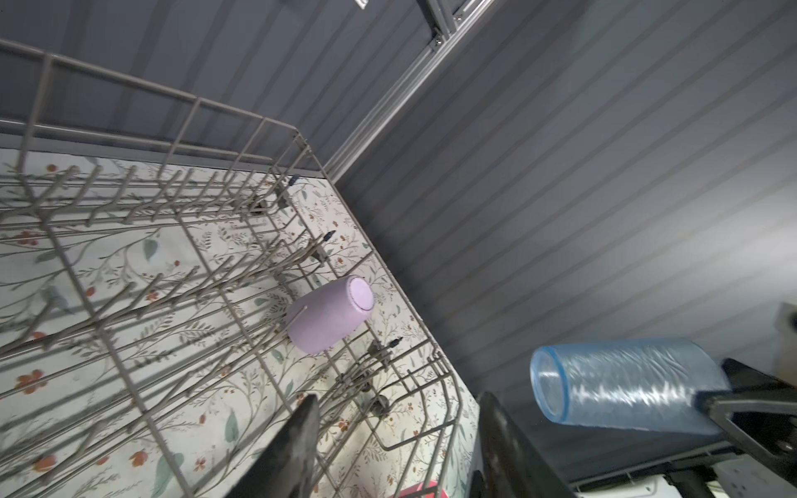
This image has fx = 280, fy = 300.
<question>Would the gripper still be short of the lavender tumbler at x=338, y=303 after advancing 300 mm in the direction it points?</question>
<answer>Nope.</answer>
<question>To get my fingers lined up with the lavender tumbler at x=338, y=303, which way and how far do I move sideways? Answer in millimetres.</question>
<answer>73 to the left</answer>
